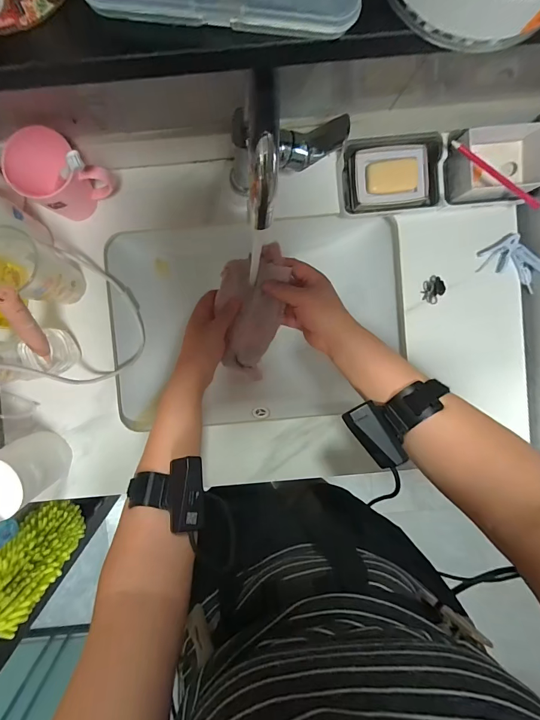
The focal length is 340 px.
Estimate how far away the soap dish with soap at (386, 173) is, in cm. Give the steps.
Edges: (341, 173), (437, 173)
Actual size ≈ 13.8 cm
Apparent size = 437 - 341 = 96 px
Distance = focal length × actual size / apparent size = 340 × 13.8 / 96 = 48.9 cm
